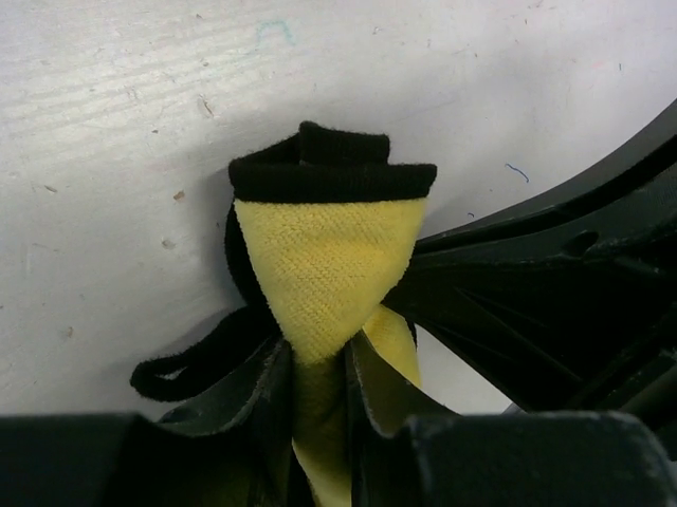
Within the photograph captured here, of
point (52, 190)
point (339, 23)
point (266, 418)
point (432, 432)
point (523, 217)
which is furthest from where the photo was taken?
point (339, 23)

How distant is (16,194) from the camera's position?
0.105 meters

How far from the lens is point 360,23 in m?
0.158

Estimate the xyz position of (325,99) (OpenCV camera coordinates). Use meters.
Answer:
(-0.008, -0.059, 0.154)

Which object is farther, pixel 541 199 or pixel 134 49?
pixel 541 199

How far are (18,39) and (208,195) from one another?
0.060 metres

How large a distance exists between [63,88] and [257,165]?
0.186ft

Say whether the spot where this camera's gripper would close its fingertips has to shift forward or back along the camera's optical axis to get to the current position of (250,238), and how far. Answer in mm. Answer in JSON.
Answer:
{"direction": "back", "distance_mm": 36}

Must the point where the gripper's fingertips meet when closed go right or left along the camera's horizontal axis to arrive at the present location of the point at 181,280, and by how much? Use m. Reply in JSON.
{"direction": "left", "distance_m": 0.044}

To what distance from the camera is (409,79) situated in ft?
0.577

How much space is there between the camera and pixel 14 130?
0.104 meters

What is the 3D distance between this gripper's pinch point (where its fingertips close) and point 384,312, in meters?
0.023

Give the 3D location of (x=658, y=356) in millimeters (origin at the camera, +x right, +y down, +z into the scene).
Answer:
(76, 24, 100)

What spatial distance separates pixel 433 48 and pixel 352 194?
113 millimetres

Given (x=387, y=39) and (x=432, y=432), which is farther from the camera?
(x=387, y=39)

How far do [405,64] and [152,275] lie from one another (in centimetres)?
13.0

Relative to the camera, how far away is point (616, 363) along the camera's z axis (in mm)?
108

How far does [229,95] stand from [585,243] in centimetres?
11.4

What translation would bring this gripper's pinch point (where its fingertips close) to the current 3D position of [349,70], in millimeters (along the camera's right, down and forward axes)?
(10, -96, 10)

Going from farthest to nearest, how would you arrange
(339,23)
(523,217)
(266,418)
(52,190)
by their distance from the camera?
(339,23) > (523,217) > (52,190) > (266,418)

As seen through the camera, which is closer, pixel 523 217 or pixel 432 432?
pixel 432 432

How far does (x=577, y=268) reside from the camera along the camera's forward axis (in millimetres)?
104

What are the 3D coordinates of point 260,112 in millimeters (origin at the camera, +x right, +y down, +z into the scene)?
(-29, -49, 140)

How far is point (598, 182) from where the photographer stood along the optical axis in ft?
0.399

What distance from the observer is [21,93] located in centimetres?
10.4

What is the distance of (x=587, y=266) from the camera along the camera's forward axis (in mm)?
102

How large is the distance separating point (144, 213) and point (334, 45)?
0.092 m
